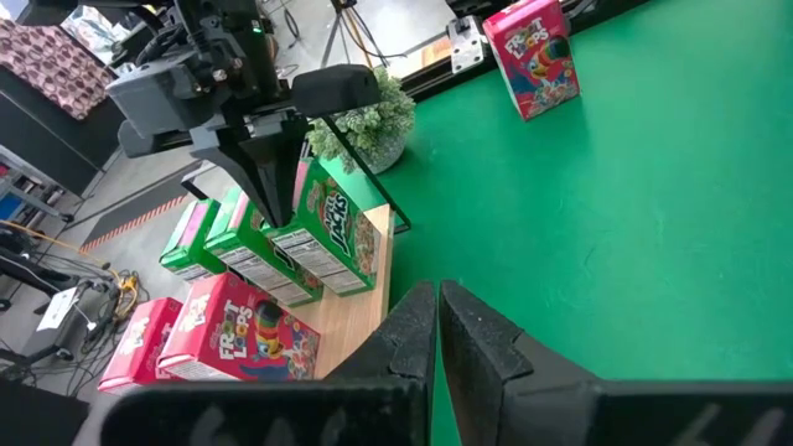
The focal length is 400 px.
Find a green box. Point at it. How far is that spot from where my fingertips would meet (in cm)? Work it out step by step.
Where the fingertips would meet: at (437, 297), depth ~ 11.0 cm
Green box: at (238, 242), depth ~ 34.7 cm
Forward = object depth - fingertip depth = 34.7 - 11.0 = 23.7 cm
Right of the fingertips ~ -15.0 cm
Down from the fingertips ~ -0.6 cm
Total distance = sqrt(forward**2 + right**2 + down**2) = sqrt(23.7**2 + (-15.0)**2 + (-0.6)**2) = 28.1 cm
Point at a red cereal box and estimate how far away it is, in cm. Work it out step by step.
Position in the image: (524, 30)
Opposite edges: (501, 69), (568, 42)
Size in pixels = sqrt((568 - 501)**2 + (69 - 42)**2) = 72 px
Actual size ~ 7.5 cm
Depth = focal length * actual size / size in pixels = 400 * 7.5 / 72 = 41.7 cm
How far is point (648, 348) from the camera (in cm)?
28.6
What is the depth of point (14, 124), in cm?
406.3
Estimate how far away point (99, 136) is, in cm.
479.2
